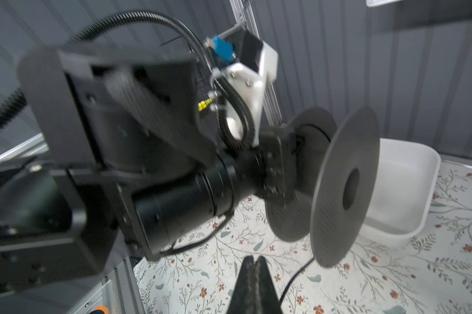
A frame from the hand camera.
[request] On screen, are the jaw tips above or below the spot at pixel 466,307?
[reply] The jaw tips appear above the spot at pixel 466,307 in the picture.
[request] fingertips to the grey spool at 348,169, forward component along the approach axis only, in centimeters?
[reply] The grey spool at 348,169 is 13.3 centimeters ahead.
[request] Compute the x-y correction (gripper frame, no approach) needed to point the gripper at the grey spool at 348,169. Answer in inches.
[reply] It's 4.5 inches right and 0.8 inches down in the gripper's frame.
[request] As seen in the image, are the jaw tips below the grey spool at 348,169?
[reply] Yes.
